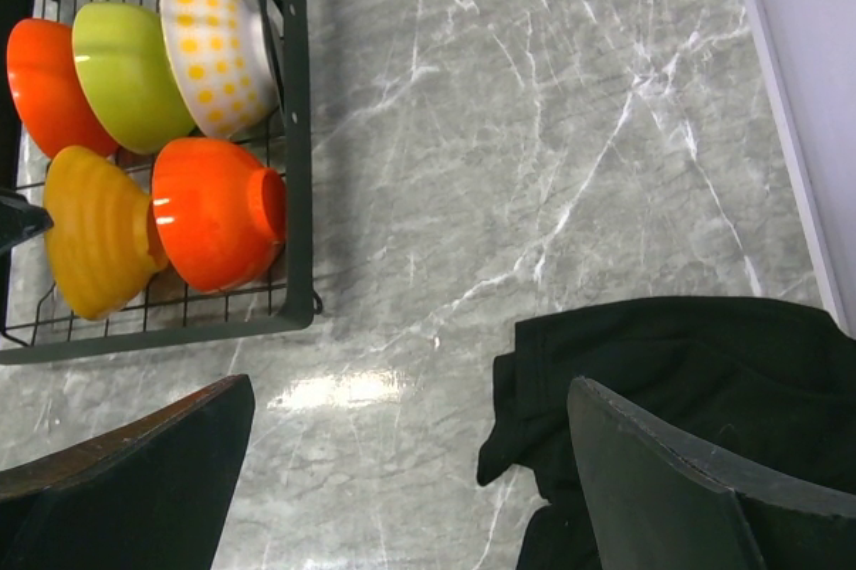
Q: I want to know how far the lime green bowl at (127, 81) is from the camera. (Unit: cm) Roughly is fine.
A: About 40 cm
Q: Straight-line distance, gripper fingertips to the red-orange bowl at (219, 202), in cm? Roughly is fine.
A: About 26 cm
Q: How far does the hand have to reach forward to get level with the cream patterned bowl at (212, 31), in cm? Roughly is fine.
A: About 30 cm
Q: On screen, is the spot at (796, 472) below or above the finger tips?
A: Below
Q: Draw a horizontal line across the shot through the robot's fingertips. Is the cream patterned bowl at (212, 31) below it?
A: No
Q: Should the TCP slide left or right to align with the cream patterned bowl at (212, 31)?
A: Left
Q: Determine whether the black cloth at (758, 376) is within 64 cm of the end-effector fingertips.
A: Yes
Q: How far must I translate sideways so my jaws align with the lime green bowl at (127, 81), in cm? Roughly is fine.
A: Left 21 cm
